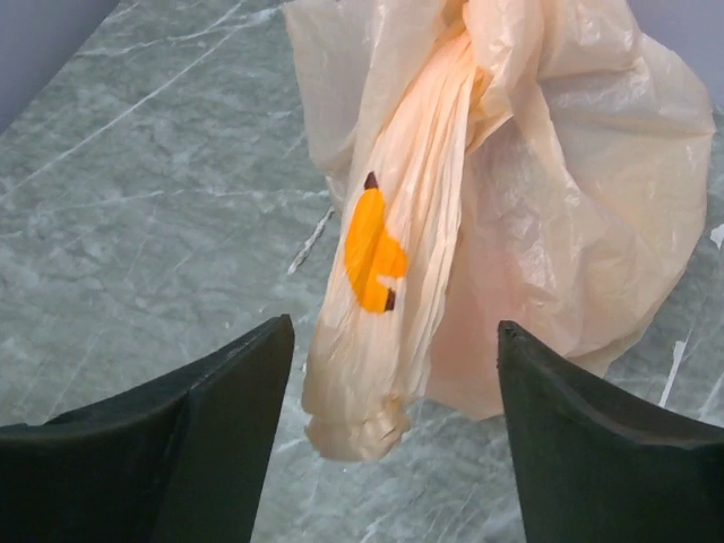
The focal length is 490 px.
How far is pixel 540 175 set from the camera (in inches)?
6.71

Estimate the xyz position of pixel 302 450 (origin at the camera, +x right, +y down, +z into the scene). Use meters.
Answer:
(-0.032, 0.099, 0.275)

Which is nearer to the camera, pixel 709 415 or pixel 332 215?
pixel 709 415

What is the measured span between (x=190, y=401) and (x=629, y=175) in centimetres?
17.7

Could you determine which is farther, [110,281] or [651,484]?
[110,281]

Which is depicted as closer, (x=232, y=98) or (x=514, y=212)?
(x=514, y=212)

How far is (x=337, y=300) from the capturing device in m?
0.148

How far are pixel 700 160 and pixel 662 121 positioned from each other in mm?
23

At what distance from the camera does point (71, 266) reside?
0.353 meters

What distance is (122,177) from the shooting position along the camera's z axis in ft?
1.222

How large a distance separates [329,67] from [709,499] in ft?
0.868

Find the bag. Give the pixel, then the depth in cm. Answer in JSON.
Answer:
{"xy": [556, 204], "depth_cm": 17.0}

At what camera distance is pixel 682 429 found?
6.5cm

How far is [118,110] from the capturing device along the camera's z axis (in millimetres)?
398

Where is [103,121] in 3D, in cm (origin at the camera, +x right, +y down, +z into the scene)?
(-19.8, -11.6, 39.7)

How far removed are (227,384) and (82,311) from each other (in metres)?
0.282

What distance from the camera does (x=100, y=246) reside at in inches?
13.95

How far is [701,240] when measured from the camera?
267mm
